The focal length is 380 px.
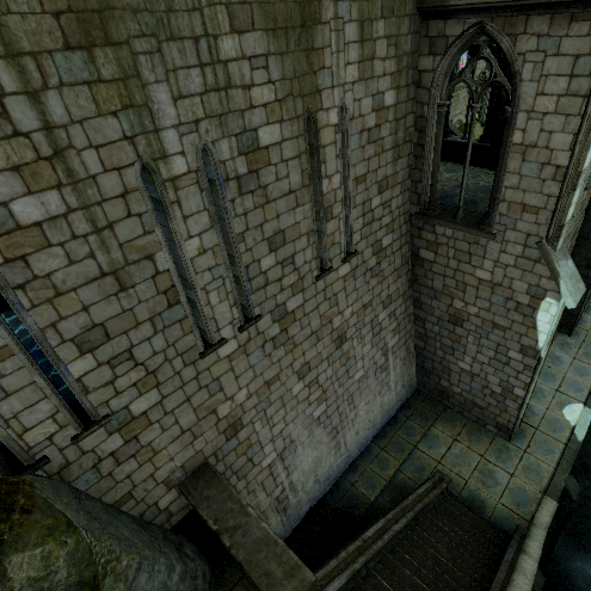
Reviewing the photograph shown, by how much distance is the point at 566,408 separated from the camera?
1310 centimetres

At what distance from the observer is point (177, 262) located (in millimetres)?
6621

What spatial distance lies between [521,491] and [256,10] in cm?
1376

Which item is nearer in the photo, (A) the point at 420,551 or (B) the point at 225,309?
(B) the point at 225,309

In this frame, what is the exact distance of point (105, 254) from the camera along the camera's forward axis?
5.54 m

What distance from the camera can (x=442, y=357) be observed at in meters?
12.9

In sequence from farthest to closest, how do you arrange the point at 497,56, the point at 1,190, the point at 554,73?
the point at 497,56
the point at 554,73
the point at 1,190

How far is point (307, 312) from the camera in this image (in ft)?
30.0

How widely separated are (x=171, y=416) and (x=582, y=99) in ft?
32.1

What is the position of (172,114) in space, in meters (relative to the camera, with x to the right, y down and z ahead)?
(-1.67, -2.51, 5.44)

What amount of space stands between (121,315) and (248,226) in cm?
260

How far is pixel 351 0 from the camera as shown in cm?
680

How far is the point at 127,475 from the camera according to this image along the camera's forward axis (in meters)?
7.07

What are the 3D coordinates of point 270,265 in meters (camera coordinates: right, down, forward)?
(-0.48, -0.61, 7.83)

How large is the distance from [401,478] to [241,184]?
10432 millimetres

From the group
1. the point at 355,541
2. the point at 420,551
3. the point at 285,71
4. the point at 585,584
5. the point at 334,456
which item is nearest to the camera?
the point at 285,71

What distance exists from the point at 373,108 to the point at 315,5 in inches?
95.8

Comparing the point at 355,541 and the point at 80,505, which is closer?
the point at 80,505

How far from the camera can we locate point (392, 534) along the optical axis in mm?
8688

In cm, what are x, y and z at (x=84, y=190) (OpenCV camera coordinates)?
(-264, -133, 507)

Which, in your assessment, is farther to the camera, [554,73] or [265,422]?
[265,422]

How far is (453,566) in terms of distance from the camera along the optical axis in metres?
8.59

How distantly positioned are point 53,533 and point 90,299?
113 inches
